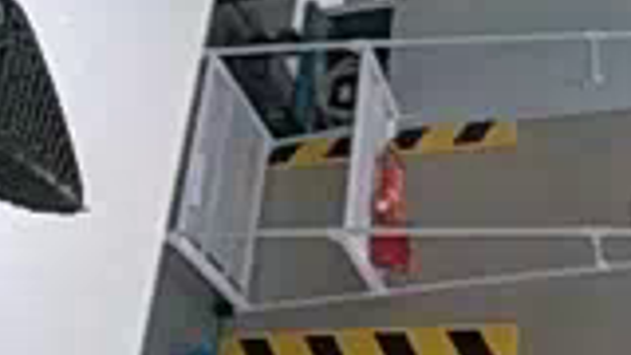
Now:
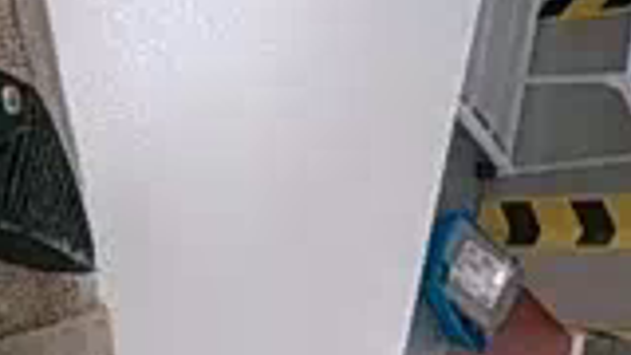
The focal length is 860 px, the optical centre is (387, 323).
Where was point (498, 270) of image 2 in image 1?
out of view
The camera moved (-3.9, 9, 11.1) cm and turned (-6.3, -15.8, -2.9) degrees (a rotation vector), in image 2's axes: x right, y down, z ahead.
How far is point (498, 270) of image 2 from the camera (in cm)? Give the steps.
Match in image 1: out of view, so can't triangulate
Estimated depth ≈ 199.4 cm
